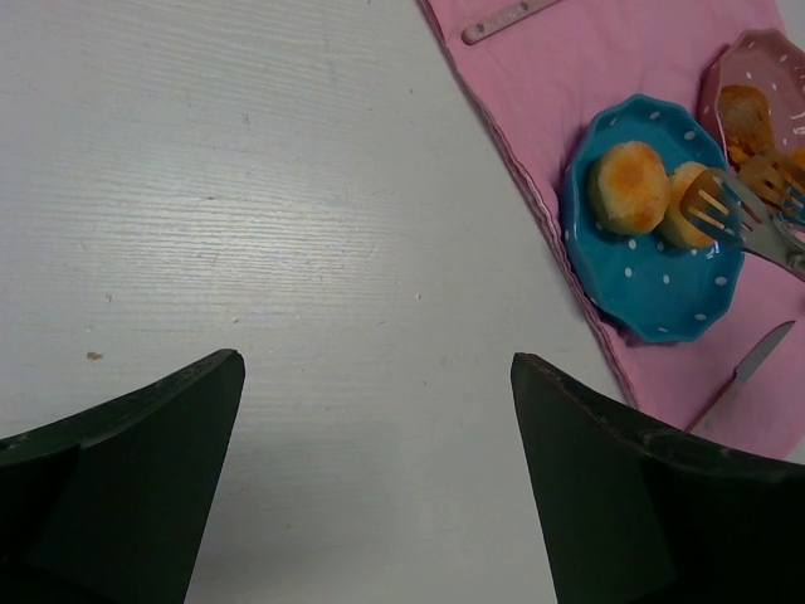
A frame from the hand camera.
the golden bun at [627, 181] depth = 345 mm
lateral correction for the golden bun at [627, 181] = right: 168 mm
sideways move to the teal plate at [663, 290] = right: 225 mm
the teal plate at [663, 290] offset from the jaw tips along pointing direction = 185 mm
